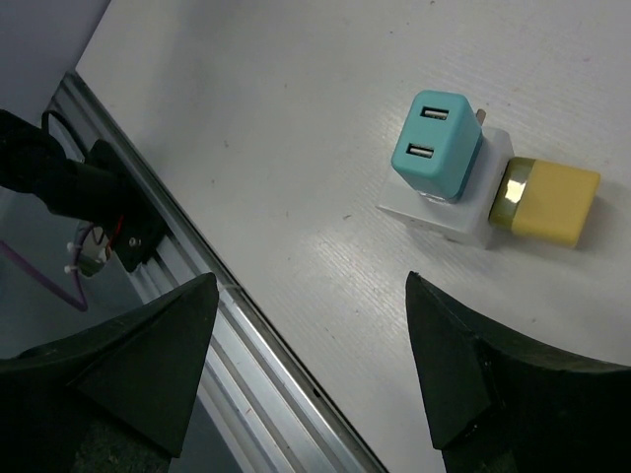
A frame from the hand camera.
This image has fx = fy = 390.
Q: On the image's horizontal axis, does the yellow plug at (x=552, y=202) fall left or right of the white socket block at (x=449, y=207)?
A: Right.
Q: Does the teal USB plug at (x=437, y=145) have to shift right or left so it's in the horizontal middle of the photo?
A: Left.
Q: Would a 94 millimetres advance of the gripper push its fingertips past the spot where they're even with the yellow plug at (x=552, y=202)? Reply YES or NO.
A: YES.
